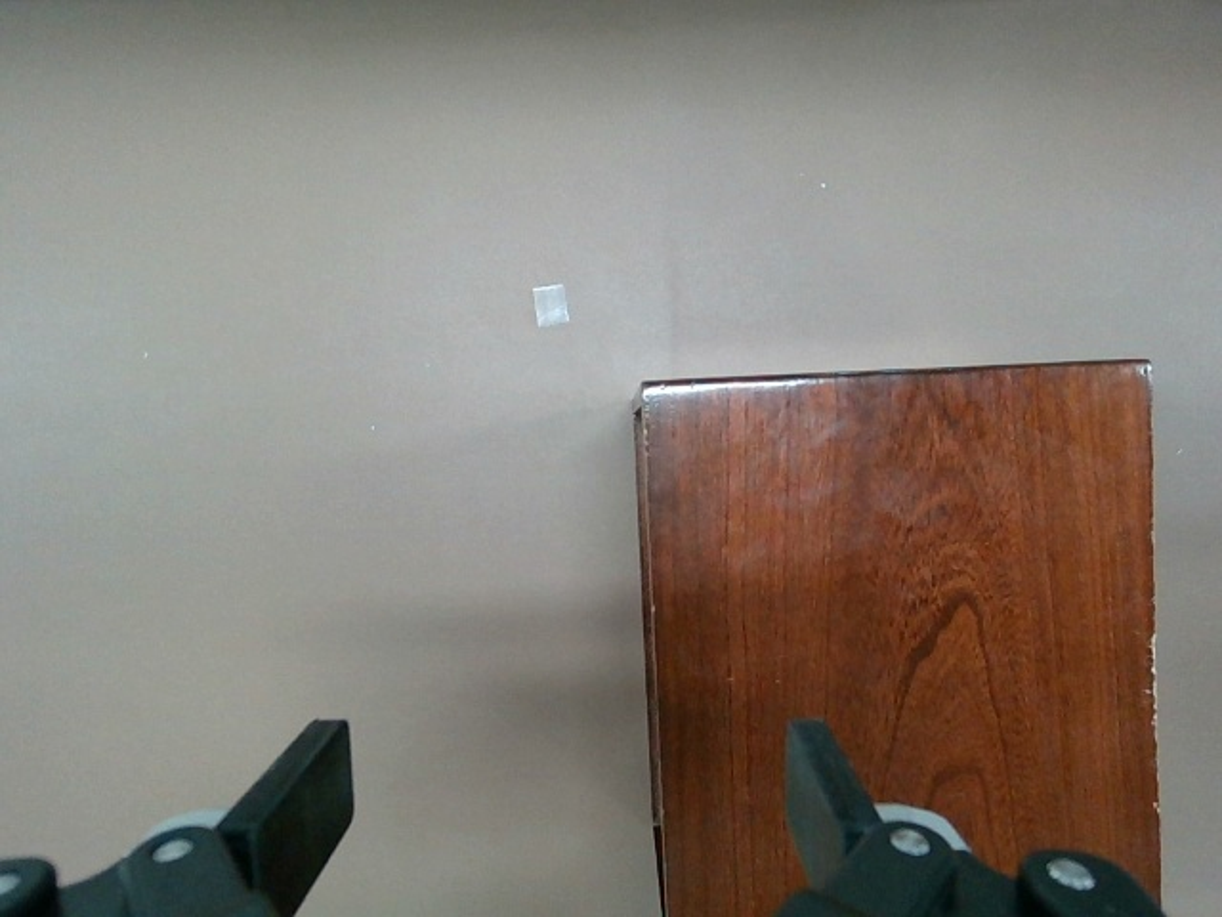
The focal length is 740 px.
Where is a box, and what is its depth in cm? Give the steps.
Location: (898, 631)
Endpoints: (645, 650), (1154, 630)
Span in the image = sqrt((1154 - 645)^2 + (650 - 630)^2) = 509 px
Actual span ≈ 26.0 cm
Distance from the camera = focal length * actual span / span in the image = 740 * 26.0 / 509 = 37.8 cm
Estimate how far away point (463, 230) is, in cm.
56.4
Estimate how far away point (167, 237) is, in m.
0.56
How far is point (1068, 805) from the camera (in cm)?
37.7
